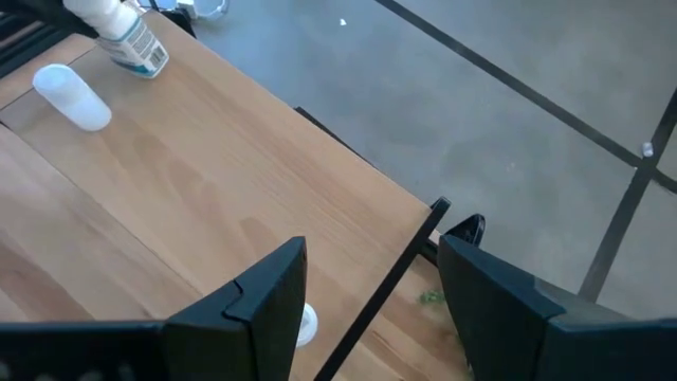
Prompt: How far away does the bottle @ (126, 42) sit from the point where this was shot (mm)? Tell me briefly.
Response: Looks like 326 mm.

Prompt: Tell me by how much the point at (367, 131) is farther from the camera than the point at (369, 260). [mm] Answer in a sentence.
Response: My estimate is 1210 mm.

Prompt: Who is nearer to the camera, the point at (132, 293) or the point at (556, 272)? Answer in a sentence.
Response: It looks like the point at (132, 293) is nearer.

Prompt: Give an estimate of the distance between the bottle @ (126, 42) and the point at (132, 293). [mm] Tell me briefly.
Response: Looks like 293 mm.

